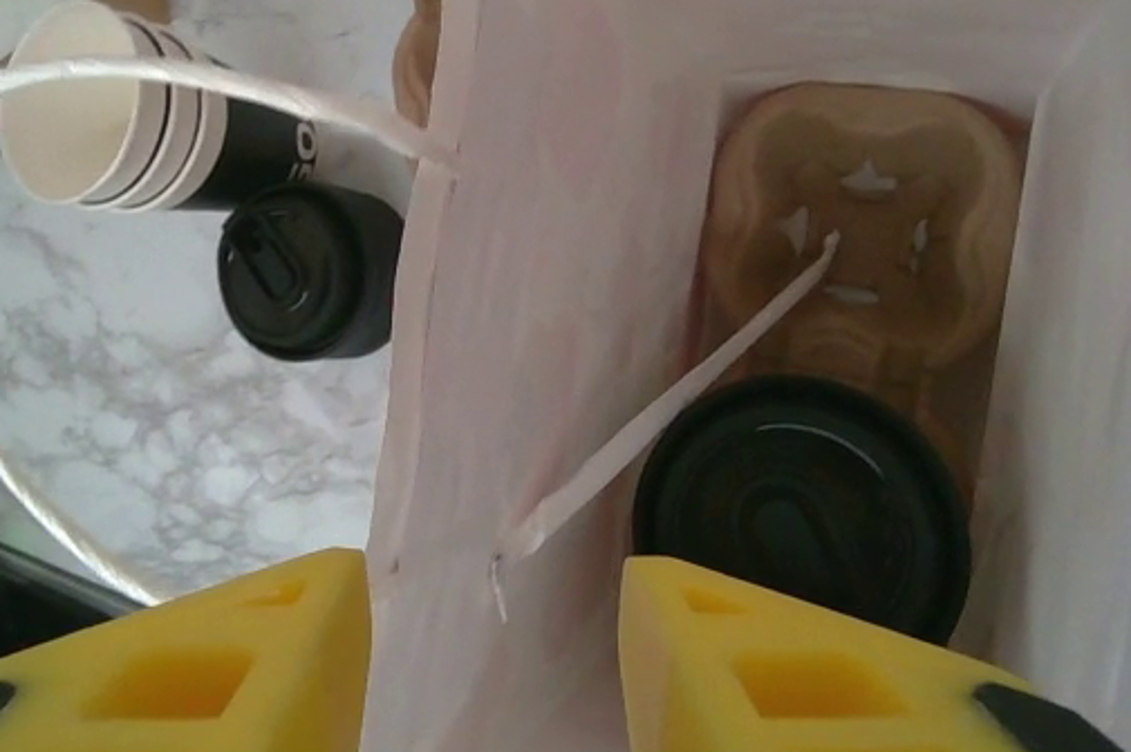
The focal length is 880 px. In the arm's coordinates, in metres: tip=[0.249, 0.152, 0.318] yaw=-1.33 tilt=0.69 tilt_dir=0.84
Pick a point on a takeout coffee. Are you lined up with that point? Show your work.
Takeout coffee: at (805, 495)
Going straight down, the gripper lands at: (753, 456)
Offset right in the image ≈ 0.013 m
Offset up in the image ≈ -0.009 m
Image right, in the arm's axes = (cos(yaw), sin(yaw)) = (cos(-1.33), sin(-1.33)) = (0.238, -0.971)
Image up, in the arm's axes = (-sin(yaw), cos(yaw)) = (0.971, 0.238)
Move = offset right · image right + offset up · image up = 0.013 · (0.238, -0.971) + (-0.009) · (0.971, 0.238) = (-0.006, -0.015) m
Goal = tip + move = (0.249, 0.152) + (-0.006, -0.015) = (0.243, 0.137) m
Distance to move = √((-0.006)² + (-0.015)²) = 0.016 m
Lined up (within 0.02 m)? 0.016 < 0.02, so yes
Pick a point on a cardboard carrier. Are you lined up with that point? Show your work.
Cardboard carrier: at (861, 191)
Going straight down, the gripper lands at: (753, 456)
Offset right in the image ≈ 0.026 m
Offset up in the image ≈ 0.096 m
Image right, in the arm's axes = (cos(yaw), sin(yaw)) = (cos(-1.33), sin(-1.33)) = (0.238, -0.971)
Image up, in the arm's axes = (-sin(yaw), cos(yaw)) = (0.971, 0.238)
Move = offset right · image right + offset up · image up = 0.026 · (0.238, -0.971) + 0.096 · (0.971, 0.238) = (0.099, -0.002) m
Goal = tip + move = (0.249, 0.152) + (0.099, -0.002) = (0.348, 0.150) m
Distance to move = √(0.099² + (-0.002)²) = 0.099 m
Lined up (within 0.02 m)? 0.099 ≥ 0.02, so no
